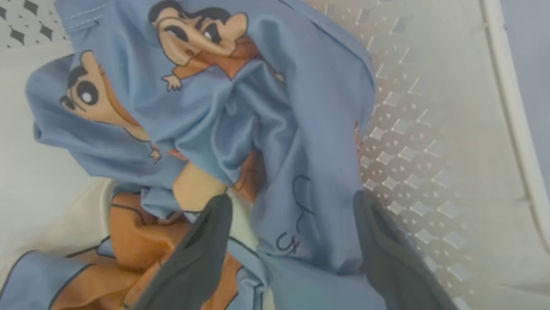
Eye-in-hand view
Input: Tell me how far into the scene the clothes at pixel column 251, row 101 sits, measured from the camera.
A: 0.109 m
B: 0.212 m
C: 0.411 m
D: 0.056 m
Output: A
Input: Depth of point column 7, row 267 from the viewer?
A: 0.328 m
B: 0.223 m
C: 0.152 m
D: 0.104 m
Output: C
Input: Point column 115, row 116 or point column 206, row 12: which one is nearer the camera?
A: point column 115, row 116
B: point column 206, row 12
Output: B
